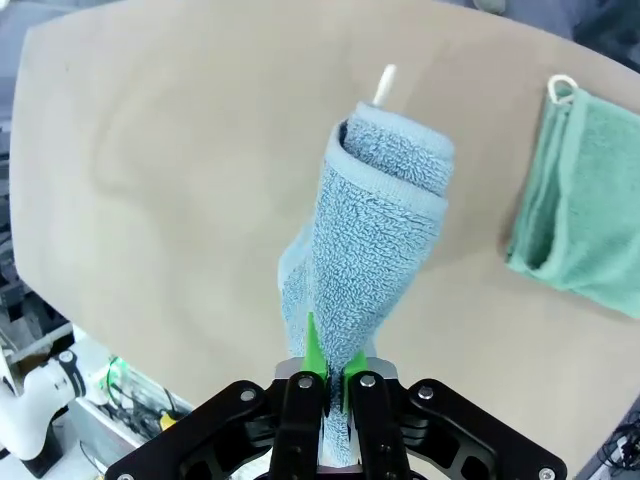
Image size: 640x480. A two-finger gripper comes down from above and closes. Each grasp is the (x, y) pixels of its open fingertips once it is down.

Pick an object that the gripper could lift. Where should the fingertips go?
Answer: [[539, 232], [579, 251]]

